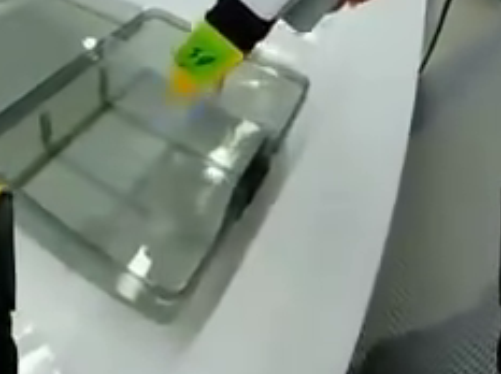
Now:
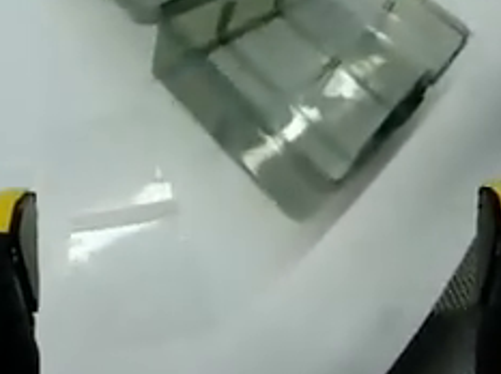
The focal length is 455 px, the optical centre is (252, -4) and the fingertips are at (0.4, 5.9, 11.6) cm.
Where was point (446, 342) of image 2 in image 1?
out of view
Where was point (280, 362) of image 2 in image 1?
out of view
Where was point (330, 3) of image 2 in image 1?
[158, 81]
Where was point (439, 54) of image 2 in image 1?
[280, 111]
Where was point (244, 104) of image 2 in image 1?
[84, 215]
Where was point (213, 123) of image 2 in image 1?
[51, 246]
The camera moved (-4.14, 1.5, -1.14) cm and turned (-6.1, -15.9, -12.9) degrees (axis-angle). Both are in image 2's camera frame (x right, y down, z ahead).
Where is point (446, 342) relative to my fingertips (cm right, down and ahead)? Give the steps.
Same point in image 1: out of view, so can't triangulate
Depth by eye ~ 16.3 cm
Right of the camera ~ 9.7 cm
Down from the camera ~ 17.4 cm
From the fingertips = (right, down, depth) - fingertips = (9.7, 17.4, 16.3) - (0.4, 5.9, 11.6) = (9.3, 11.5, 4.7) cm
Between the fingers? no
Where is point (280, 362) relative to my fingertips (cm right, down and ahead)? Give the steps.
Same point in image 1: out of view, so can't triangulate
Depth by eye ~ 14.2 cm
Right of the camera ~ 1.2 cm
Down from the camera ~ 15.1 cm
From the fingertips = (right, down, depth) - fingertips = (1.2, 15.1, 14.2) - (0.4, 5.9, 11.6) = (0.8, 9.2, 2.6) cm
Between the fingers? no
